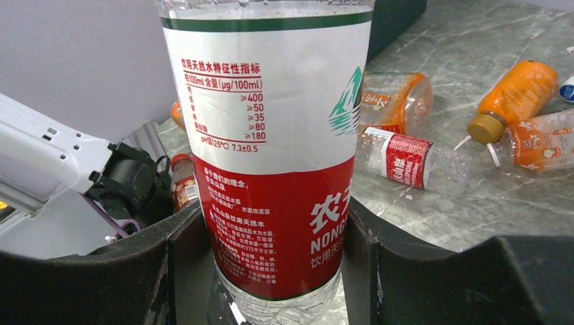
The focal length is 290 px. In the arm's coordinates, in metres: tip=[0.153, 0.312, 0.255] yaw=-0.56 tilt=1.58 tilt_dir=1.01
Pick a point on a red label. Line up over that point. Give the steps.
Red label: pixel (275, 223)
Going straight down, the gripper lands at: (358, 313)
Error right in the picture ≈ 0.016 m (measured in the arm's xy plane; from this camera angle, the point appears left of the landing spot)
Error up in the picture ≈ -0.041 m (measured in the arm's xy plane; from this camera angle, the point appears above the landing spot)
Picture right, in the arm's axes = (cos(yaw), sin(yaw)) = (cos(-0.56), sin(-0.56)) = (0.847, -0.531)
Picture up, in the arm's axes = (-sin(yaw), cos(yaw)) = (0.531, 0.847)
Move = error right · picture right + error up · picture up = 0.016 · (0.847, -0.531) + (-0.041) · (0.531, 0.847) = (-0.008, -0.043) m
Target = tip + move = (0.153, 0.312) + (-0.008, -0.043) = (0.145, 0.269) m
Distance to move = √((-0.008)² + (-0.043)²) = 0.044 m
Already lined up (within 0.02 m)? 0.044 ≥ 0.02, so no
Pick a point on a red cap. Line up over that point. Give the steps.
Red cap: pixel (180, 157)
Going straight down, the gripper lands at: (358, 313)
Error right in the picture ≈ -0.272 m
Error up in the picture ≈ 0.262 m
Picture right, in the arm's axes = (cos(yaw), sin(yaw)) = (cos(-0.56), sin(-0.56)) = (0.847, -0.531)
Picture up, in the arm's axes = (-sin(yaw), cos(yaw)) = (0.531, 0.847)
Move = error right · picture right + error up · picture up = -0.272 · (0.847, -0.531) + 0.262 · (0.531, 0.847) = (-0.091, 0.366) m
Target = tip + move = (0.153, 0.312) + (-0.091, 0.366) = (0.062, 0.678) m
Distance to move = √((-0.091)² + 0.366²) = 0.377 m
Already lined up (within 0.02 m)? 0.377 ≥ 0.02, so no
